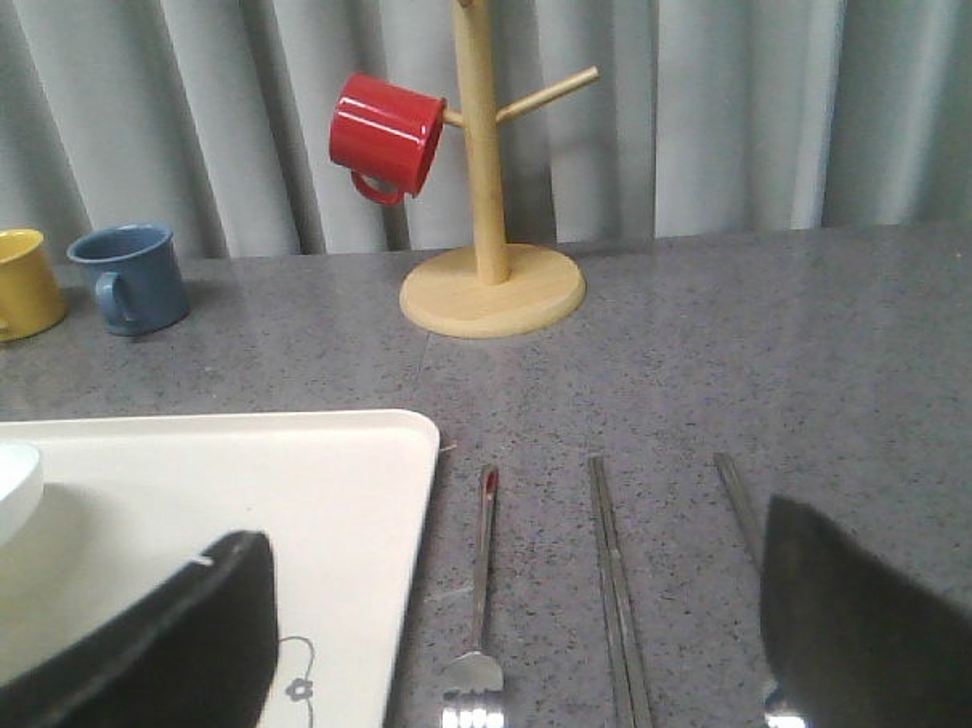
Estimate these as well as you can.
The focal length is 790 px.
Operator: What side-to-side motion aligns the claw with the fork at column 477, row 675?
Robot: left: 1.7 centimetres
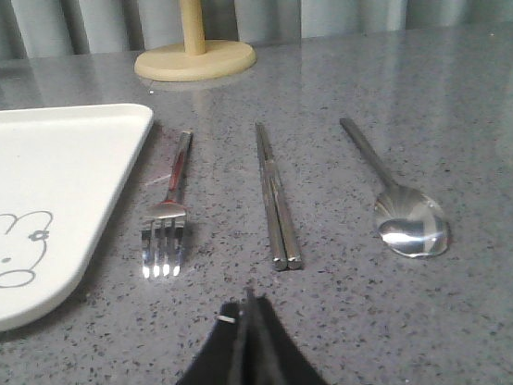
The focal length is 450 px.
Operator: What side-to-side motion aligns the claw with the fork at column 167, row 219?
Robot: left: 4.4 centimetres
